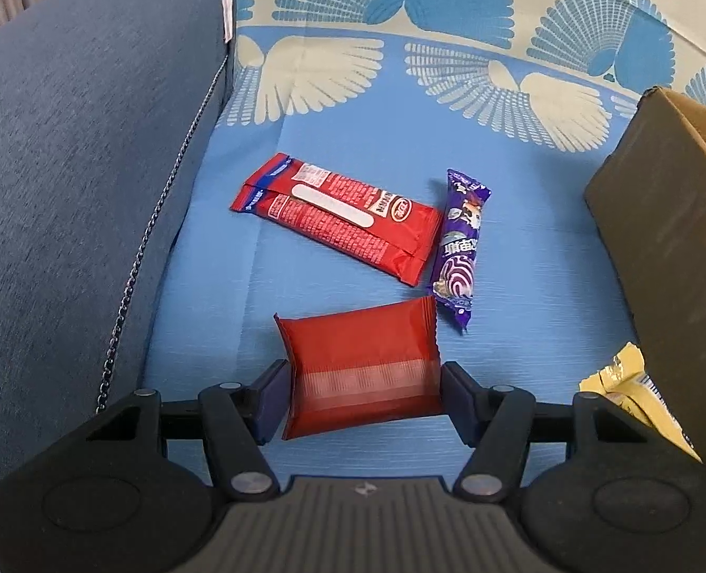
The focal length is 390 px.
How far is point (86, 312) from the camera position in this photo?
14.5 centimetres

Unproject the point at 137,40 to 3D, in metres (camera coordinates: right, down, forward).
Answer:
(-0.132, -0.146, 0.174)

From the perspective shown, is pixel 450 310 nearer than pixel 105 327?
No

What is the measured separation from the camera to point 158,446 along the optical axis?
7.0 centimetres

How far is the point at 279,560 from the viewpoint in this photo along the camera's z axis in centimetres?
4.5

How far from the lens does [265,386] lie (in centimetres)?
10.9

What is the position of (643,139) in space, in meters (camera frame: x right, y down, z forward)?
(0.215, -0.109, 0.216)

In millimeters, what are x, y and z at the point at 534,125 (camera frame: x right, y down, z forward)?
(190, -170, 356)

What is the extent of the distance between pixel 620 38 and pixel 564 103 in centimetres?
14.9

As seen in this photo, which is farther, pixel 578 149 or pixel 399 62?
pixel 399 62

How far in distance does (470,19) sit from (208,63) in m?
0.290

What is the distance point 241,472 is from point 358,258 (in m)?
0.191

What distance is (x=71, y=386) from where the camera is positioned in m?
0.130

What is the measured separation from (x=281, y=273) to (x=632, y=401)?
8.00 inches

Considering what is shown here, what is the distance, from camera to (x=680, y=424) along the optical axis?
17.7 centimetres

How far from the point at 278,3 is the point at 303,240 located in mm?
290

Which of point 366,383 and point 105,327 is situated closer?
point 366,383

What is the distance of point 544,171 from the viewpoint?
31.6cm

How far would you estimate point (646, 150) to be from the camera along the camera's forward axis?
21.4cm

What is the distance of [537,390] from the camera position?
0.209 m

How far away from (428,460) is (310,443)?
6.1 cm

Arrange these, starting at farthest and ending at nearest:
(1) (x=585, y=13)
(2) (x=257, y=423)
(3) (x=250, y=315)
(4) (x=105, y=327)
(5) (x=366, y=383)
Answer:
(1) (x=585, y=13)
(3) (x=250, y=315)
(4) (x=105, y=327)
(5) (x=366, y=383)
(2) (x=257, y=423)

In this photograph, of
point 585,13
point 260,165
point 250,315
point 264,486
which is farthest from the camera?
point 585,13
